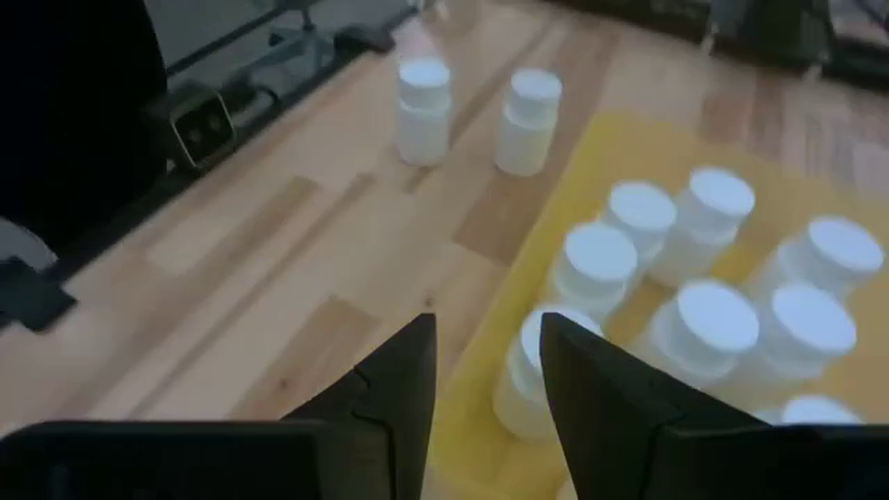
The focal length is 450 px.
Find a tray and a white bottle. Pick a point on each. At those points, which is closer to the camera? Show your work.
Tray: at (492, 465), depth ≈ 22.1 cm
White bottle: at (529, 118), depth ≈ 31.2 cm
Compare the depths: 22.1 < 31.2
Answer: tray
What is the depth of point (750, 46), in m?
0.48
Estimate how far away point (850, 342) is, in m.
0.19
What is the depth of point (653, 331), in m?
0.22
